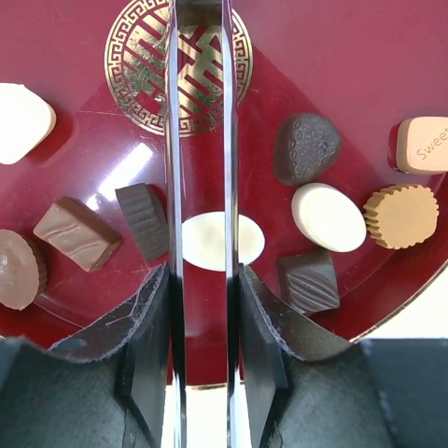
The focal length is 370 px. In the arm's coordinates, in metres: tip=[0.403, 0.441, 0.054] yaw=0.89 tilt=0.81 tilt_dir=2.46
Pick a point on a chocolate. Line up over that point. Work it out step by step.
Chocolate: at (318, 214)
Going straight down, the gripper lands at: (205, 268)
Error right in the picture: about 0.052 m
Error up in the picture: about 0.025 m
Picture right, in the arm's axes = (cos(yaw), sin(yaw)) = (cos(0.89), sin(0.89)) = (0.629, 0.777)
Picture up, in the arm's axes = (-sin(yaw), cos(yaw)) = (-0.777, 0.629)
Move = error right * picture right + error up * picture up = 0.052 * (0.629, 0.777) + 0.025 * (-0.777, 0.629) = (0.013, 0.056) m
Goal = tip + move = (0.403, 0.441) + (0.013, 0.056) = (0.416, 0.497) m
Length of the move = sqrt(0.013^2 + 0.056^2) = 0.057 m
Lined up before the move (within 0.02 m)? 0.057 >= 0.02, so no
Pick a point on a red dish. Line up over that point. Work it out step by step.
Red dish: at (332, 56)
Going straight down, the gripper lands at: (205, 268)
Error right in the picture: about 0.061 m
Error up in the picture: about 0.100 m
Picture right, in the arm's axes = (cos(yaw), sin(yaw)) = (cos(0.89), sin(0.89)) = (0.629, 0.777)
Picture up, in the arm's axes = (-sin(yaw), cos(yaw)) = (-0.777, 0.629)
Move = error right * picture right + error up * picture up = 0.061 * (0.629, 0.777) + 0.100 * (-0.777, 0.629) = (-0.039, 0.110) m
Goal = tip + move = (0.403, 0.441) + (-0.039, 0.110) = (0.364, 0.551) m
Length of the move = sqrt((-0.039)^2 + 0.110^2) = 0.117 m
Lined up before the move (within 0.02 m)? 0.117 >= 0.02, so no
